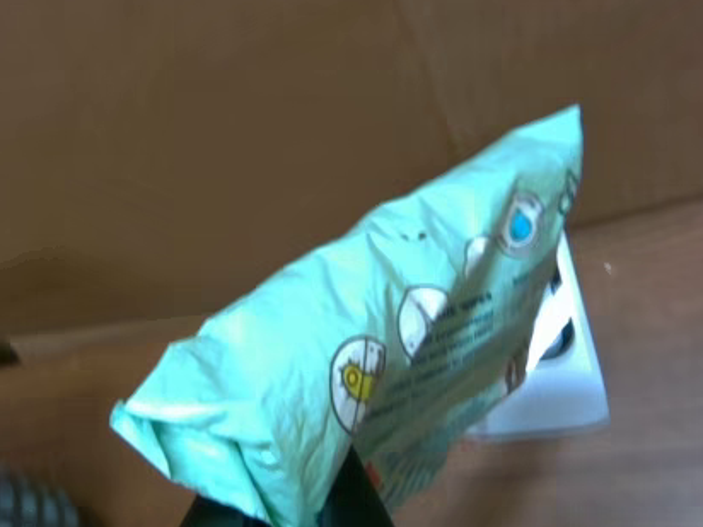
From the lens, the point at x=417, y=524 is about 0.372 m away.
From the point at x=69, y=277 to the point at x=417, y=524 it is 0.386 m.
In this image, the depth of the point at x=69, y=277 is roughly 0.517 m.
A straight line from the point at x=4, y=295 to the point at x=60, y=326 would be 0.079 m long.
Going straight from the point at x=292, y=40 to the point at x=224, y=388 covers 0.267 m.
